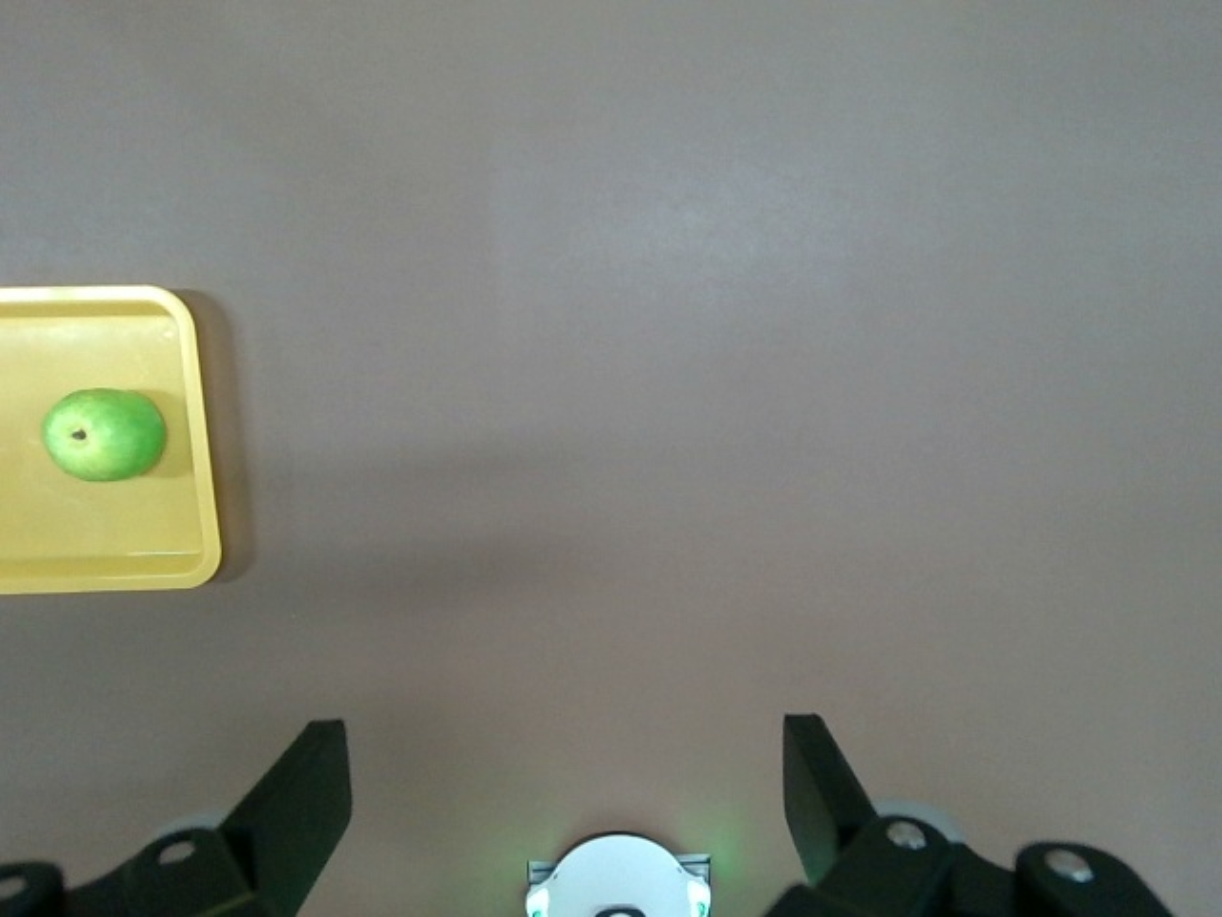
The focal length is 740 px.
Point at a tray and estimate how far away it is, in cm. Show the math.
Location: (142, 533)
Edge pixels: (110, 287), (110, 589)
Span in the image = 589 − 287 = 302 px
True span ≈ 26.2 cm
Depth = focal length × true span / span in the image = 740 × 26.2 / 302 = 64.2 cm
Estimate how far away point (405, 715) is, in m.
0.713
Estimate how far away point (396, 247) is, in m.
0.632
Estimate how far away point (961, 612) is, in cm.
71.0
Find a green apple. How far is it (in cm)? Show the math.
Location: (104, 434)
Edge pixels: (104, 388), (104, 480)
Span in the image = 480 − 388 = 92 px
True span ≈ 7.5 cm
Depth = focal length × true span / span in the image = 740 × 7.5 / 92 = 60.3 cm
